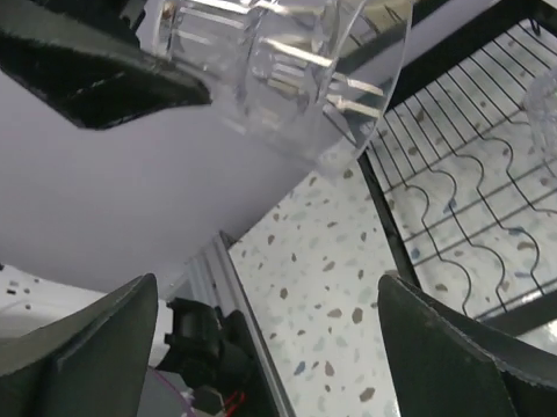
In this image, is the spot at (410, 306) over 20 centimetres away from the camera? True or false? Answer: False
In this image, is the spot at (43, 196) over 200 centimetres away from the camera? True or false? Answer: False
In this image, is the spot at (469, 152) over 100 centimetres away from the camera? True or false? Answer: False
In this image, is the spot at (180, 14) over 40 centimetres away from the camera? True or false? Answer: False
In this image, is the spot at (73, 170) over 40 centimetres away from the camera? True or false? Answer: True
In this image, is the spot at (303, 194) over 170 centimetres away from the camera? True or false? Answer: False
